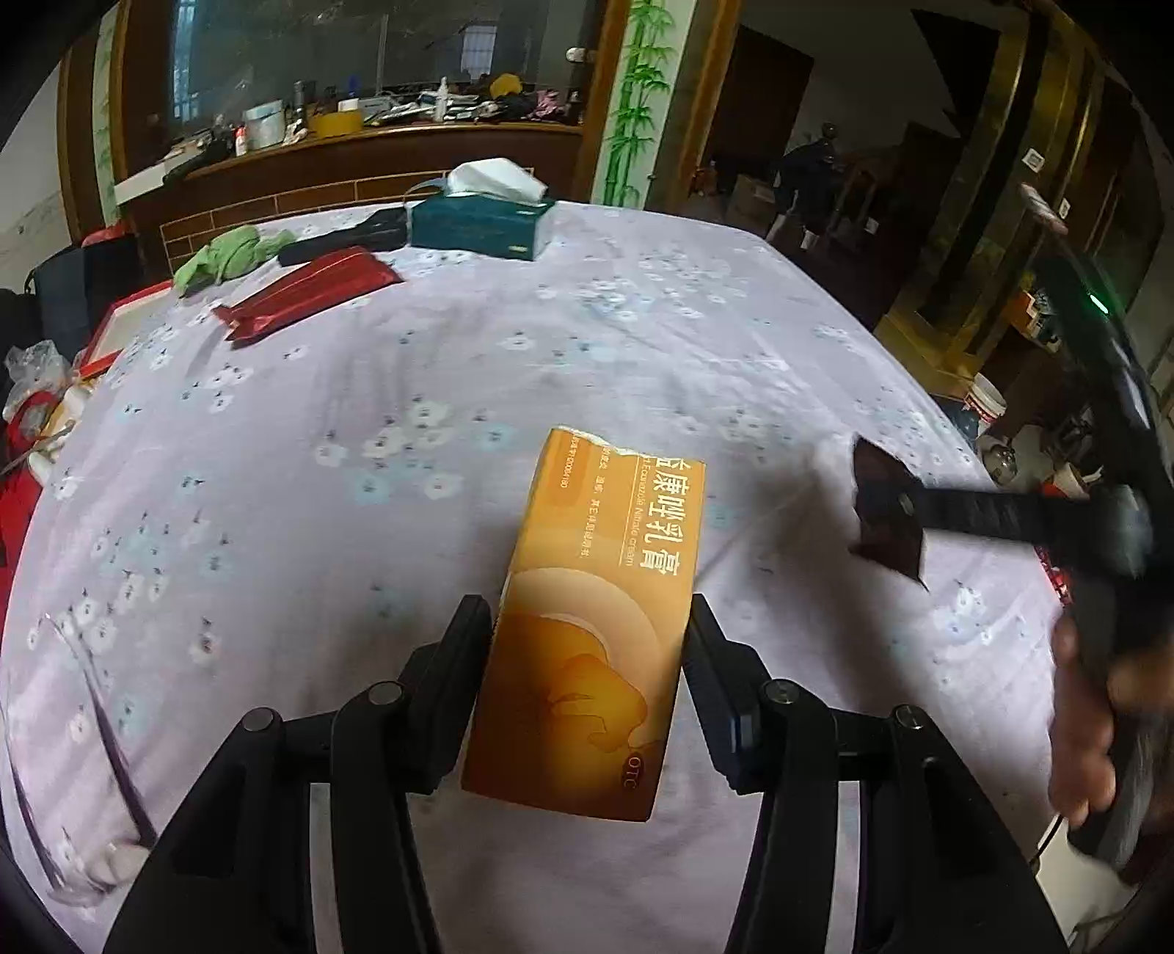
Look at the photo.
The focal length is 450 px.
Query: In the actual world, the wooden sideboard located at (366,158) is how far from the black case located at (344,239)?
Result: 21.3 inches
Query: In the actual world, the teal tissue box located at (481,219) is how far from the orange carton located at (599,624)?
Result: 17.1 inches
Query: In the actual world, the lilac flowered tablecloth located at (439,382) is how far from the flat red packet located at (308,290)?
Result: 7.2 inches
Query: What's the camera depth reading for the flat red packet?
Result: 12.5 inches
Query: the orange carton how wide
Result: 1.8 inches
